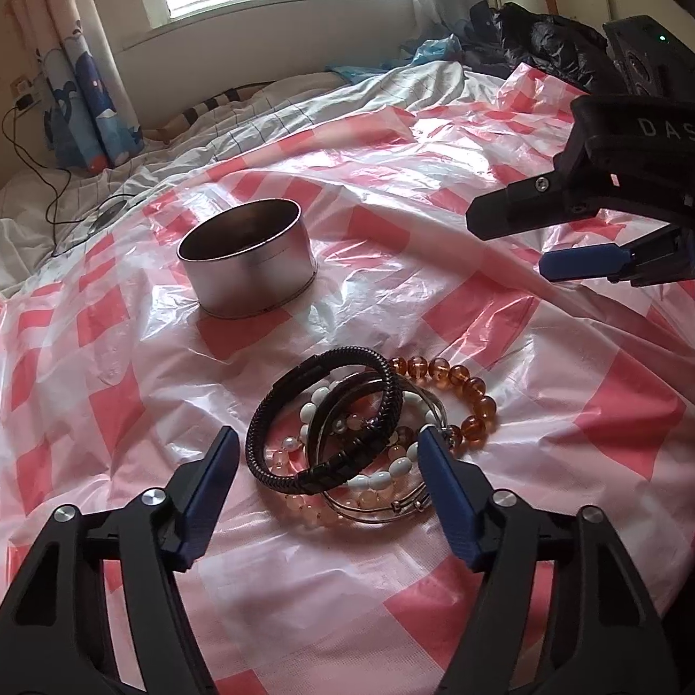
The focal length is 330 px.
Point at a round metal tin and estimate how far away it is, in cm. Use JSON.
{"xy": [248, 257], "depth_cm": 19.4}
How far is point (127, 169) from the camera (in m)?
0.628
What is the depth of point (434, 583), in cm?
9.0
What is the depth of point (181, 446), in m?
0.166
